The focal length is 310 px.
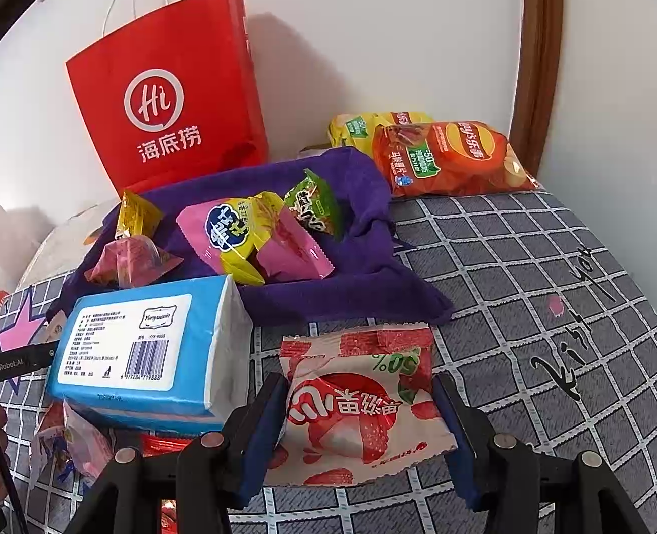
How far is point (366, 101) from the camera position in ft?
1.486

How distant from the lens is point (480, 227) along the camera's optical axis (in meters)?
0.284

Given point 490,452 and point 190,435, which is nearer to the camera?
point 490,452

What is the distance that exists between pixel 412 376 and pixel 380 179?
0.227m

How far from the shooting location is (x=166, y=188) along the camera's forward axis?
0.359 m

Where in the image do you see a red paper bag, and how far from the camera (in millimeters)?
[172,95], 292 millimeters

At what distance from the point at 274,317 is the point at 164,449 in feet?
0.403

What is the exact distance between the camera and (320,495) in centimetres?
13.7

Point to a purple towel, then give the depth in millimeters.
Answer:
(363, 281), 203 millimeters

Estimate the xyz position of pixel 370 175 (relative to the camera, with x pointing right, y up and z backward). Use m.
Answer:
(0.040, 0.092, -0.297)

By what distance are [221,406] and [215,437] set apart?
8.0 centimetres

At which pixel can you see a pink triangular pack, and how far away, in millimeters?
(132, 261), 228 millimeters

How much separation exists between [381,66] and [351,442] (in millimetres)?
503

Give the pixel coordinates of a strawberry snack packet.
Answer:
[363, 407]

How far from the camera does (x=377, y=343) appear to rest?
110mm

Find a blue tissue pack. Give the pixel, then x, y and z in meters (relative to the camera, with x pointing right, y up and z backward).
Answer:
(152, 346), at (-0.103, -0.042, -0.153)

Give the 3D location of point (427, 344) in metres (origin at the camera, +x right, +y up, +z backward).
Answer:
(0.036, -0.028, -0.107)

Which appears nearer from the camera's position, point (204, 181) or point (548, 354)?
point (548, 354)

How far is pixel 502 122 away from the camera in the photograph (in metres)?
0.485

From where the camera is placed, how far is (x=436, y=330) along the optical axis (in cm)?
20.7

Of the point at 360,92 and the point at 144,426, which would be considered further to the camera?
the point at 360,92

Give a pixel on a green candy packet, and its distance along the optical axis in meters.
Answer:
(313, 206), 0.272 meters

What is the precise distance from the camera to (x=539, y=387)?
0.521 feet
